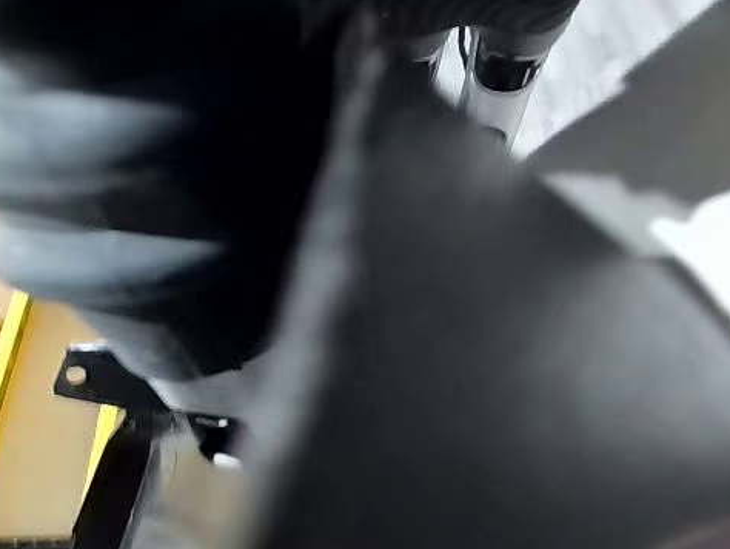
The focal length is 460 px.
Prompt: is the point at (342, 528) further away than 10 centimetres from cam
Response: no

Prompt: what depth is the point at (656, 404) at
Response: 12.1 centimetres

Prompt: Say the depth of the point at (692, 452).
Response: 11.9 centimetres

